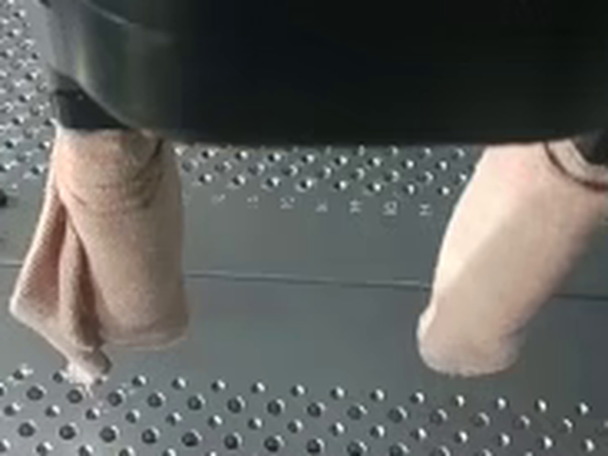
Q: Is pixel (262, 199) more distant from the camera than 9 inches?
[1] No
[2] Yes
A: [2] Yes
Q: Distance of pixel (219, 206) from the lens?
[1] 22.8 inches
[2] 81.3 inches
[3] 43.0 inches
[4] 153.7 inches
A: [1] 22.8 inches
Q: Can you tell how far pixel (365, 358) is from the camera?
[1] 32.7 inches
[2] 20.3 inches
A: [2] 20.3 inches
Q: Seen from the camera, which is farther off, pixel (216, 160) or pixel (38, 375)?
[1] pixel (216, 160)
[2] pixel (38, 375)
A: [1] pixel (216, 160)
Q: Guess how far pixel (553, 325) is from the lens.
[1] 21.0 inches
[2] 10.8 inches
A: [1] 21.0 inches
